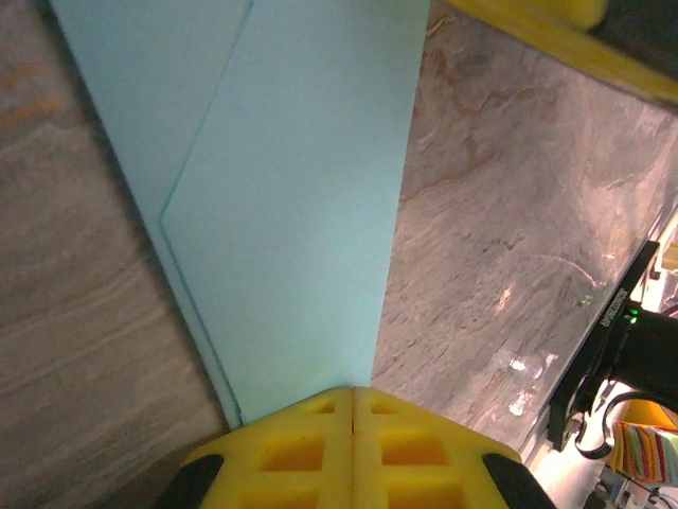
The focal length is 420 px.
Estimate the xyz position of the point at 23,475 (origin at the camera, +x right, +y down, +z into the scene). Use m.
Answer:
(-0.042, 0.029, 0.054)

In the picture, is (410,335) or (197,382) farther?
(410,335)

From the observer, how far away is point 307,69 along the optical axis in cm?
6.5

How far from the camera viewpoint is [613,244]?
27.1 cm

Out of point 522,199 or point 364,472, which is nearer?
point 364,472

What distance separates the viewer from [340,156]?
7.5 centimetres

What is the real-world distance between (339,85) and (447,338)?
9.0 centimetres

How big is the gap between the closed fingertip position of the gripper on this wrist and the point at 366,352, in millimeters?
14

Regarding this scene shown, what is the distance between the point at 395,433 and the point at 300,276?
0.105 feet

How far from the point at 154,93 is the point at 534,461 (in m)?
0.334

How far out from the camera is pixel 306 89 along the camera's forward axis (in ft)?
0.216

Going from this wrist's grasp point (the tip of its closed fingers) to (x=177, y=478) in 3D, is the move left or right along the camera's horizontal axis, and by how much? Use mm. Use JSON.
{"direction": "left", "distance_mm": 25}

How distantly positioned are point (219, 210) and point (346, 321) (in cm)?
4.0

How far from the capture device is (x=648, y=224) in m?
0.346

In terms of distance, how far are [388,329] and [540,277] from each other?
0.348 feet

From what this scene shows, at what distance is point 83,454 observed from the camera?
0.193 ft

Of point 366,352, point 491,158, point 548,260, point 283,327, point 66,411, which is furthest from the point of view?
point 548,260

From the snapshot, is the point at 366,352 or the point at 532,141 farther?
the point at 532,141

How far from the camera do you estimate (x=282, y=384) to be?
0.081m

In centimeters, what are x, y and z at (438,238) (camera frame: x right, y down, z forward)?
(2.5, -0.5, 11.1)

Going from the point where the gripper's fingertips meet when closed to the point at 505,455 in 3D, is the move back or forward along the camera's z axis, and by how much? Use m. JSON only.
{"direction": "back", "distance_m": 0.030}

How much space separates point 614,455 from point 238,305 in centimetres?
81.6

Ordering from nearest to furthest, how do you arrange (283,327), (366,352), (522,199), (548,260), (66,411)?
(66,411)
(283,327)
(366,352)
(522,199)
(548,260)

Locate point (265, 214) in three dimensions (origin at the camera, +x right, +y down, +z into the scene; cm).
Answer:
(-1.3, -0.6, 6.7)

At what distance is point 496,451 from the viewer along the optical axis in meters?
0.064

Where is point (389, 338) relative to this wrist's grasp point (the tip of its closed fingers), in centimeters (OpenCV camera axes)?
(1.0, -1.3, 1.5)

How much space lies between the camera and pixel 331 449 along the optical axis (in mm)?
66
